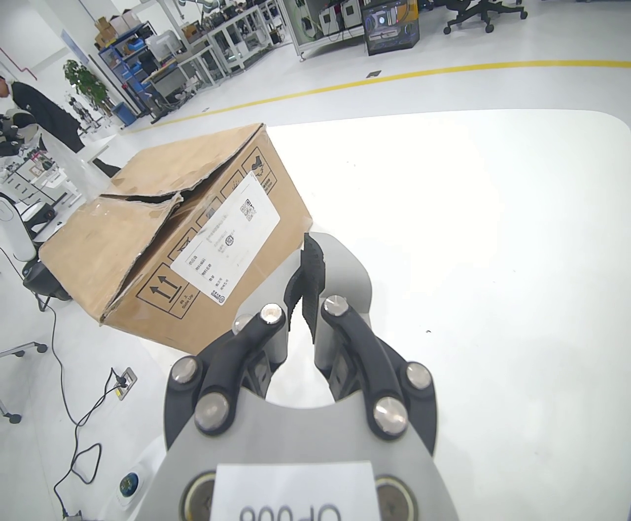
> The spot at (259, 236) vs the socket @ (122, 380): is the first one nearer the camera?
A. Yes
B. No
A.
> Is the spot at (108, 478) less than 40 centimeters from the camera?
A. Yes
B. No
B.
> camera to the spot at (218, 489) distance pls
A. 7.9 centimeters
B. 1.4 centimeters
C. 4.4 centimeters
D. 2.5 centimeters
C.
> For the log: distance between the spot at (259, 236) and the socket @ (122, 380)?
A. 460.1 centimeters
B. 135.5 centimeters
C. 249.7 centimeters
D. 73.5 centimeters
B.
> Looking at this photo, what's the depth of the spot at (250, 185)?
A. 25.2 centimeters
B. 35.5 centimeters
A.
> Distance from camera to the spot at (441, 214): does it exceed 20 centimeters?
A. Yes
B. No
A.
